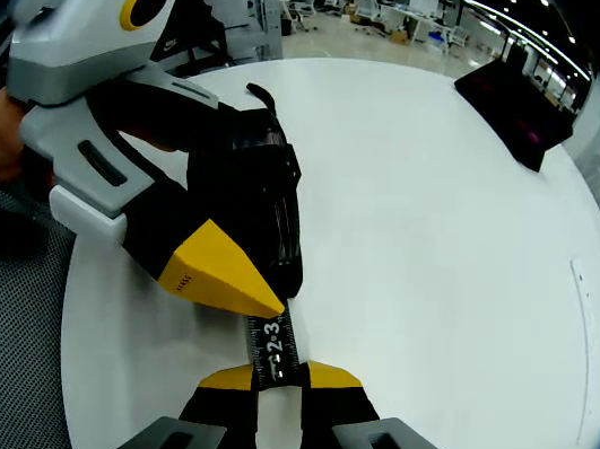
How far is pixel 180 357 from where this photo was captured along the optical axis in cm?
11.8

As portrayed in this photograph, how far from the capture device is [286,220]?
0.325 feet

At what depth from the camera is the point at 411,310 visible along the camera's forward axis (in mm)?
138

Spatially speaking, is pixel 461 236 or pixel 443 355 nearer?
pixel 443 355

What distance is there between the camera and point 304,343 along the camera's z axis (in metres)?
0.127

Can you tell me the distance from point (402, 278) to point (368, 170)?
9.7cm

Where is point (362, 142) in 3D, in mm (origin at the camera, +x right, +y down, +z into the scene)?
(61, -80, 219)

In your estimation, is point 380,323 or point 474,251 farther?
point 474,251

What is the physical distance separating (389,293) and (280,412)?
10.0 cm

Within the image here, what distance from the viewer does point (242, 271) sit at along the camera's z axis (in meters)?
0.083

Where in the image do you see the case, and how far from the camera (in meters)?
[250,200], 0.089 meters

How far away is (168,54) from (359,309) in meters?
0.962

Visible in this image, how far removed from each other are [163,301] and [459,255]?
8.81 inches

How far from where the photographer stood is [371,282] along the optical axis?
14.8 centimetres

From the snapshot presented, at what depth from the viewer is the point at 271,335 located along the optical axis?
107mm

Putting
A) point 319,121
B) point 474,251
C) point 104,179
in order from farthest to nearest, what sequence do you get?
point 319,121 → point 474,251 → point 104,179

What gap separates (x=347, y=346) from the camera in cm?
12.6

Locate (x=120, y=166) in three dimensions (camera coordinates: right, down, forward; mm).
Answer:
(-64, -23, 67)
